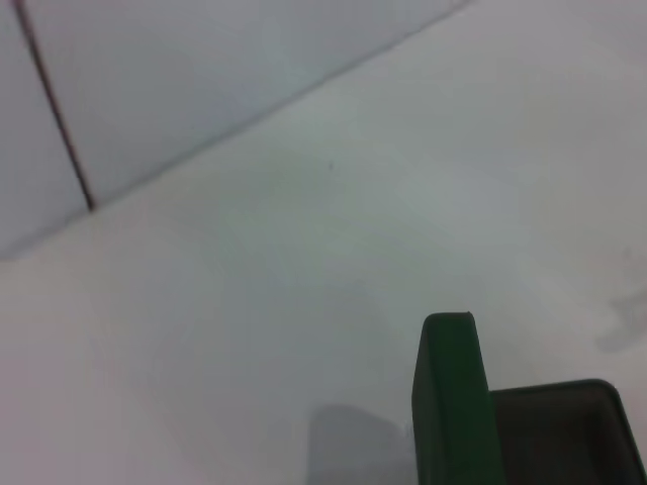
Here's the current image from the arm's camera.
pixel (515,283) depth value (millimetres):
347
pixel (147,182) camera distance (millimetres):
389
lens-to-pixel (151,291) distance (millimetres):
338
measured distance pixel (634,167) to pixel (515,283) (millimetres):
137
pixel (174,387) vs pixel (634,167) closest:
pixel (174,387)
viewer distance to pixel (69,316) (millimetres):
326
